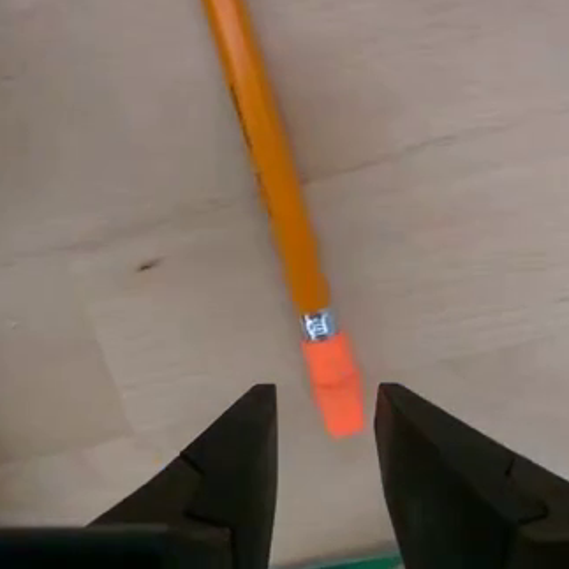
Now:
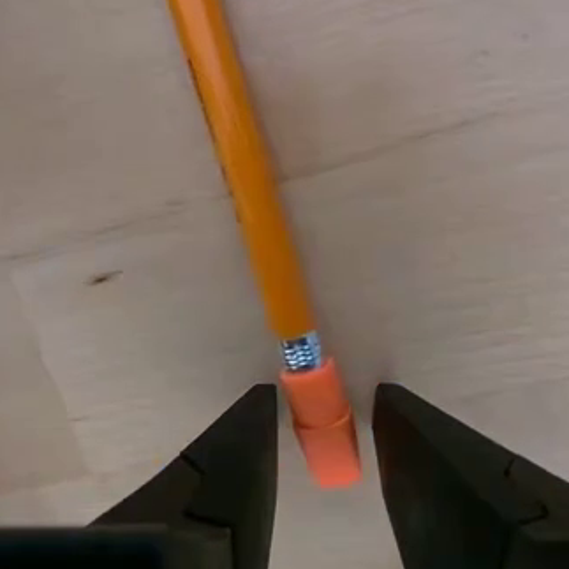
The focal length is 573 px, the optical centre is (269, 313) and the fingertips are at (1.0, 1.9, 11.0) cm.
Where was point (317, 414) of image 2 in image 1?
[331, 375]
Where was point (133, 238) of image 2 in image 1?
[175, 231]
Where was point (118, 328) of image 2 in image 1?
[160, 308]
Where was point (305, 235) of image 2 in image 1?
[322, 229]
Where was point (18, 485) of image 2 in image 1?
[66, 447]
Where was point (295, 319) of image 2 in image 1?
[315, 296]
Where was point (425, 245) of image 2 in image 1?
[419, 236]
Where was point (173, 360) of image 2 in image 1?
[207, 335]
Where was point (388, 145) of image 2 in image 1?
[391, 154]
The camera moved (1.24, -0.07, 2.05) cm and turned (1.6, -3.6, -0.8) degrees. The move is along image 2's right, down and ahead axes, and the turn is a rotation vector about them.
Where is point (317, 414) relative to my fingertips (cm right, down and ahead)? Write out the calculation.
Match in image 1: (331, 375)
Lens distortion: small
Corrected for the turn = (331, 375) rotated by (-1.6, 3.6, 0.8) degrees = (367, 393)
Shift in x = 367 - 317 = 50 px
Pixels from centre = 367 - 269 = 98 px
Depth = (focal length · move right - pixels from centre · move ahead) / shift = (573 · 1.24 - 98 · 2.05) / 50 = (710.52 - 200.9) / 50 = 509.62 / 50 = 10.2 cm
Right of the camera = (x - centre x) · depth / focal length = (317 - 269) · 10.2 / 573 = 0.9 cm
Down from the camera = (y - centre y) · depth / focal length = (414 - 313) · 10.2 / 573 = 1.8 cm
Offset = (right, down, depth) - fingertips = (0.9, 1.8, 10.2) - (1.0, 1.9, 11.0) = (-0.1, -0.1, -0.8) cm
Between the fingers? yes
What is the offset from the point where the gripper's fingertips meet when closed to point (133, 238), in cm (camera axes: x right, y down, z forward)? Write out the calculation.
Match in image 1: (175, 231)
Lens distortion: small
Corrected for the turn = (175, 231) rotated by (-1.6, 3.6, 0.8) degrees = (213, 247)
Shift in x = 213 - 133 = 80 px
Pixels from centre = 213 - 269 = -56 px
Depth = (focal length · move right - pixels from centre · move ahead) / shift = (573 · 1.24 - (-56) · 2.05) / 80 = (710.52 - (-114.8)) / 80 = 825.32 / 80 = 10.3 cm
Right of the camera = (x - centre x) · depth / focal length = (133 - 269) · 10.3 / 573 = -2.4 cm
Down from the camera = (y - centre y) · depth / focal length = (238 - 313) · 10.3 / 573 = -1.3 cm
Offset = (right, down, depth) - fingertips = (-2.4, -1.3, 10.3) - (1.0, 1.9, 11.0) = (-3.4, -3.2, -0.7) cm
Between the fingers? no
